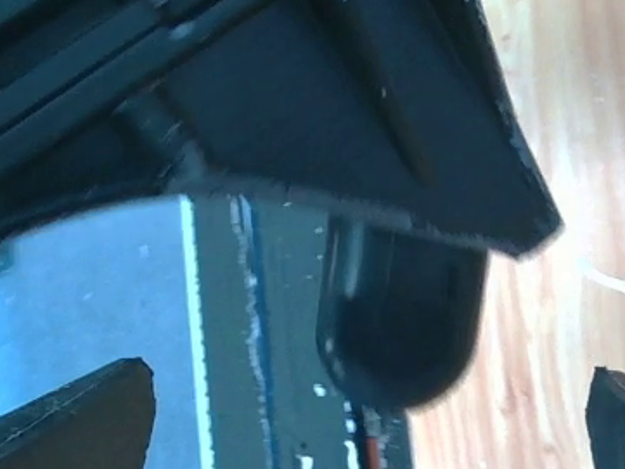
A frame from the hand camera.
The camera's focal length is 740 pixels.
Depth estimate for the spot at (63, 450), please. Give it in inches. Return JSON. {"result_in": 4.5}
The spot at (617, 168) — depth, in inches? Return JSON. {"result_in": 11.3}
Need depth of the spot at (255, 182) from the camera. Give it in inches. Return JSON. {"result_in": 5.2}
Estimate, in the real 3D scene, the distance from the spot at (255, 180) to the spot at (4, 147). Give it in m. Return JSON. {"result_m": 0.040}
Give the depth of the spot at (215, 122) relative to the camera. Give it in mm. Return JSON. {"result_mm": 129}
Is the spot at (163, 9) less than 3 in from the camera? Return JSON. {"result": false}
